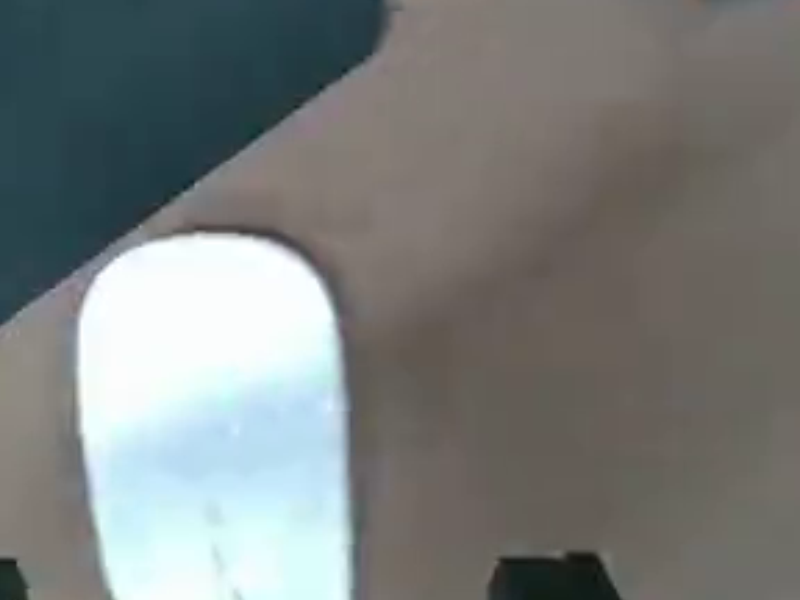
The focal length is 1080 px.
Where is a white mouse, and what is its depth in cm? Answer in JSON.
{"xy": [206, 359], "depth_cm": 23.2}
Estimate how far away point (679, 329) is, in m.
0.236
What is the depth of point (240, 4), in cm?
22.2
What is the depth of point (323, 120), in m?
0.229
